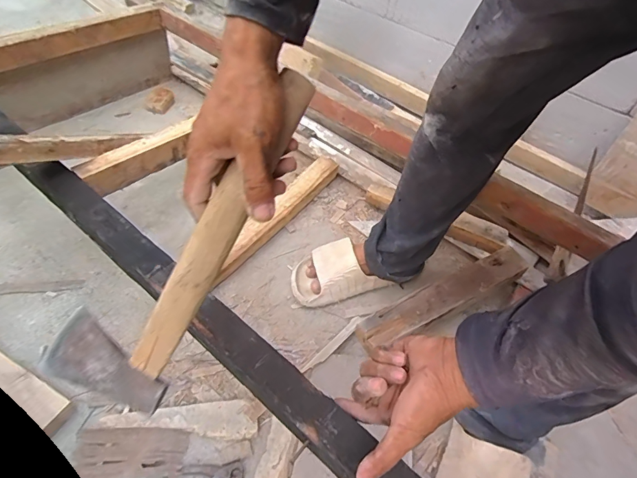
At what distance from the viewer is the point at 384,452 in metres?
0.366

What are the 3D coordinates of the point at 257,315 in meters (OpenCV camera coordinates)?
(-0.124, 0.154, 0.805)

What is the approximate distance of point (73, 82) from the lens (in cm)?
112.7

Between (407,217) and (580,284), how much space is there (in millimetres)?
445

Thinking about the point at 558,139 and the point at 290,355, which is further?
the point at 558,139

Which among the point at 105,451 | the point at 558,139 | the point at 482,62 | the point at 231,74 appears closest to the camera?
the point at 231,74

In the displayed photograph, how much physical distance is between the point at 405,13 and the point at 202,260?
1208 mm

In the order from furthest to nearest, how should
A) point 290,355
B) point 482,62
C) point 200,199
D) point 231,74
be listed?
1. point 290,355
2. point 482,62
3. point 200,199
4. point 231,74

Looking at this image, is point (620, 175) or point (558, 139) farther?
point (558, 139)

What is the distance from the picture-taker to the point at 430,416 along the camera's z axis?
353mm

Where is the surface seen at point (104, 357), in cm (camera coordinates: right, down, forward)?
(-17.1, 9.5, 31.7)

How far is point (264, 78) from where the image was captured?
0.302m

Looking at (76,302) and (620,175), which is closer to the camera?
(76,302)

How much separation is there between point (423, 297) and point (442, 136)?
0.335 m

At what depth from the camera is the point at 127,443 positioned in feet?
2.038

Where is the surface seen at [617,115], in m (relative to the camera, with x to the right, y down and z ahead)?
(0.783, -0.324, 1.045)

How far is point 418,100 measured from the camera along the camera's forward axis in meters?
1.302

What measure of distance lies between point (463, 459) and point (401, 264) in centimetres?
35.5

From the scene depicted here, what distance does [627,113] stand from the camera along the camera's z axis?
103.0 centimetres

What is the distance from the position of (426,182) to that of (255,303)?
1.365 ft

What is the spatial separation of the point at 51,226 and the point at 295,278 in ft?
1.867

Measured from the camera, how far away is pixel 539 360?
0.976 ft

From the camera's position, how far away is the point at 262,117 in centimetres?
30.3
